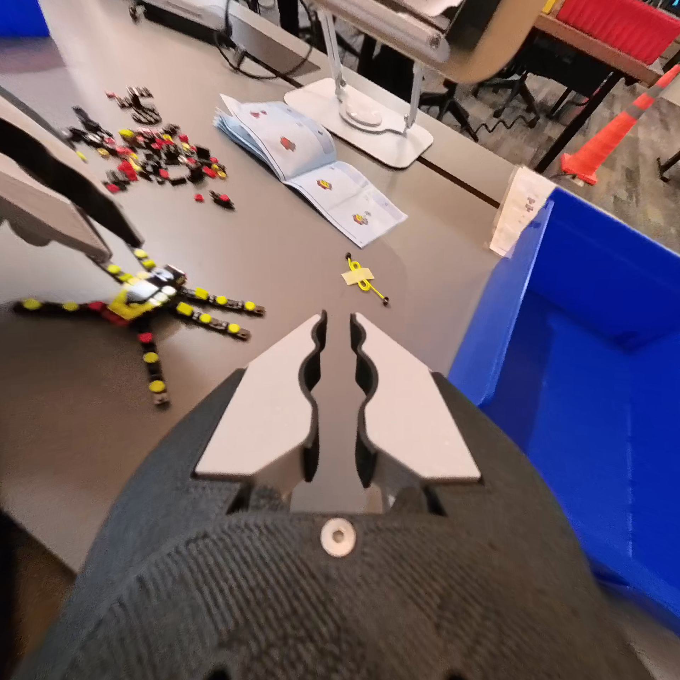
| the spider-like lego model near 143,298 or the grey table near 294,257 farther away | grey table |
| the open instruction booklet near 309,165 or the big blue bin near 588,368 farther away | open instruction booklet |
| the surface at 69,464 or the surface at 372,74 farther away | surface at 372,74 |
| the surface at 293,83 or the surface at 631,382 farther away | surface at 293,83 |
